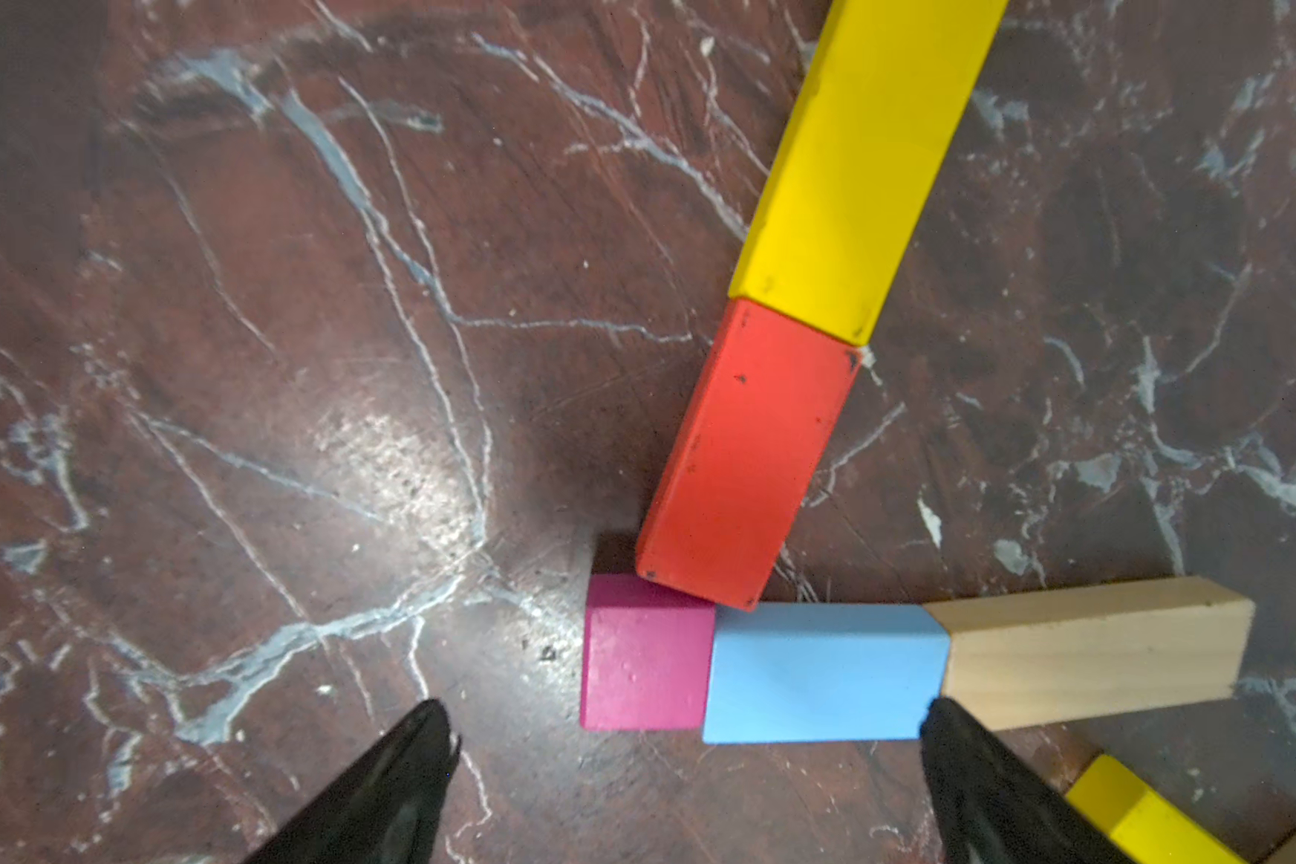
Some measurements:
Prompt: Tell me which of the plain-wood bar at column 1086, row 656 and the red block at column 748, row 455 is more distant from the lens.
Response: My answer is the plain-wood bar.

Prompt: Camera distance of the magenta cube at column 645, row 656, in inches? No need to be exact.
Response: 5 inches from the camera.

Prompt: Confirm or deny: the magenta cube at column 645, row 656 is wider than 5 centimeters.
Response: No

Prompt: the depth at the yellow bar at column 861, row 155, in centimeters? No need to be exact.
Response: 10 centimeters, roughly.

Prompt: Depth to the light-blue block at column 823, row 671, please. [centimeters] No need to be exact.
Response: About 12 centimeters.

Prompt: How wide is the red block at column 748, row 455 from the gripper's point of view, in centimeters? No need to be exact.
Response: I'd put it at 3 centimeters.

